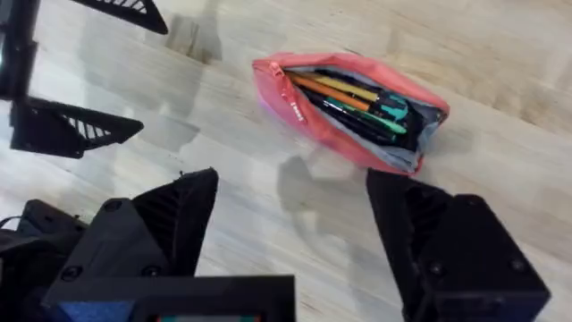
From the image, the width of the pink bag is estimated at 10.3 cm.
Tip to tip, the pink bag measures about 20.8 cm.
